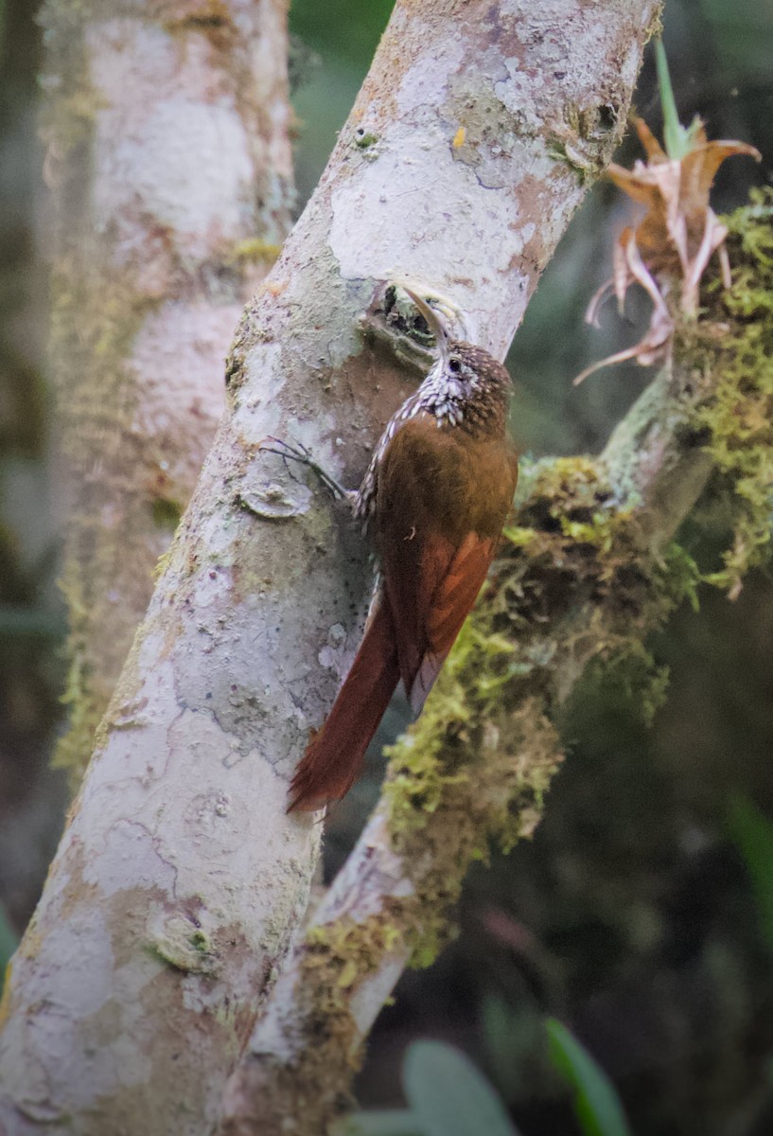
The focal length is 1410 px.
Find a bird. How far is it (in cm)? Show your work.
Position in the image: (419, 544)
Endpoints: (337, 799), (478, 348)
Span in pixels = √((478 − 337)² + (799 − 348)²) = 473 px
Real span ≈ 16.5 cm
Distance from the camera = focal length × real span ÷ span in pixels = 1410 × 16.5 ÷ 473 = 49.2 cm
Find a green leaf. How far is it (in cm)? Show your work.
Position in the image: (670, 115)
Endpoints: (658, 40), (681, 159)
Span in pixels = √((681 − 658)² + (159 − 40)²) = 121 px
Real span ≈ 5.4 cm
Distance from the camera = focal length × real span ÷ span in pixels = 1410 × 5.4 ÷ 121 = 62.9 cm
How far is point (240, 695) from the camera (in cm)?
43.6
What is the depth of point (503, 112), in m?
0.480
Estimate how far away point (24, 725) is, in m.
0.783
